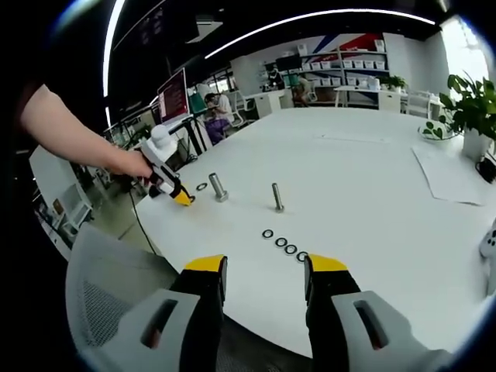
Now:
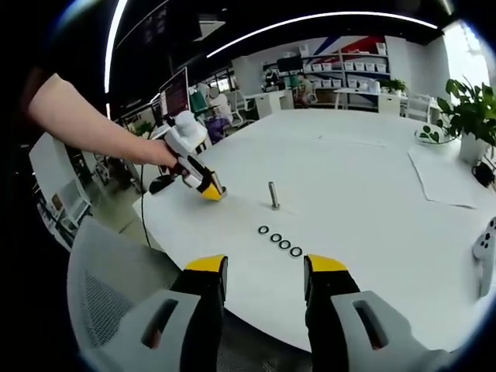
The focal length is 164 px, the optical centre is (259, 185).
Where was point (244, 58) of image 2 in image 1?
[243, 58]
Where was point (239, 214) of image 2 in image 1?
[242, 217]
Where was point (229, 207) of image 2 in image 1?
[230, 210]
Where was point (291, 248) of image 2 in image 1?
[298, 253]
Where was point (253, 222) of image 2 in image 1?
[257, 226]
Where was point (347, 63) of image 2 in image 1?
[346, 61]
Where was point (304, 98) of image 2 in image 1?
[304, 96]
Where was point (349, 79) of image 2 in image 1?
[348, 77]
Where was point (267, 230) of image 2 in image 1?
[272, 234]
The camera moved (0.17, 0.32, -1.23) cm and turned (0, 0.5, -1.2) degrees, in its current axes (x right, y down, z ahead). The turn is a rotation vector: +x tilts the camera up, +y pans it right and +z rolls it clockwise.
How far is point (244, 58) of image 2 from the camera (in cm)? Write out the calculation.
Match in image 1: (243, 58)
Lens distortion: too large to triangulate
Estimated depth: about 445.4 cm
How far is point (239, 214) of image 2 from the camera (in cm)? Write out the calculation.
Match in image 1: (242, 217)
Lens distortion: small
Without the rotation = (242, 217) rotated by (0, -0.5, 1.2) degrees = (240, 217)
Shift in y = 217 - 214 = 3 px, too small to triangulate
Estimated depth: about 33.2 cm
